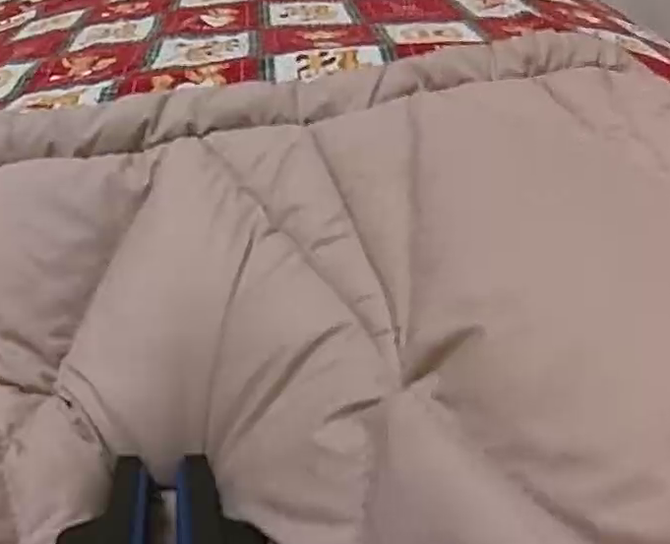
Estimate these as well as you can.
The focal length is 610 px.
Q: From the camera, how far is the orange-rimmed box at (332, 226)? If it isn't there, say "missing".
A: missing
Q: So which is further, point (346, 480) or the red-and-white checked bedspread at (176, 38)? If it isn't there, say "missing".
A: the red-and-white checked bedspread at (176, 38)
